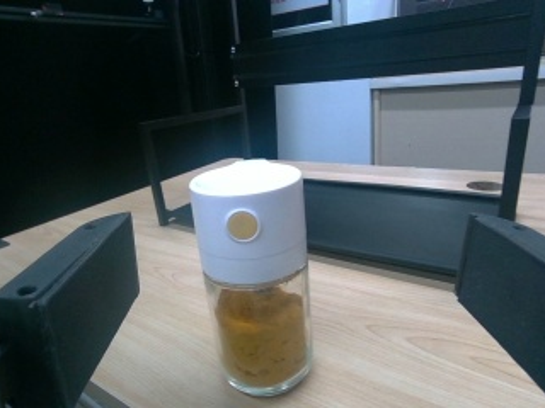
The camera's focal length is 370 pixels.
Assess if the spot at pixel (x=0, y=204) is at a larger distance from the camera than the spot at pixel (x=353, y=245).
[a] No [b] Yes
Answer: b
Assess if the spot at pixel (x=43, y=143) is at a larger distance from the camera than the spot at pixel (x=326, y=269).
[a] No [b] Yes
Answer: b
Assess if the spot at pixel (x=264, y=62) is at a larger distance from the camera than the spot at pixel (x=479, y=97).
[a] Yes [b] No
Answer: b
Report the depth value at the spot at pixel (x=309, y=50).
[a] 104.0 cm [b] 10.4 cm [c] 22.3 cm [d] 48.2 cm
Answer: d
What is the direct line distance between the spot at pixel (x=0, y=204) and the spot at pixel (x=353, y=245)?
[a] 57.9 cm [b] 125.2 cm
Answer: b
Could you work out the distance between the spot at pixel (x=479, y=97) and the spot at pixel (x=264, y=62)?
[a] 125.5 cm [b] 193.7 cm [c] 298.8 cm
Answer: a
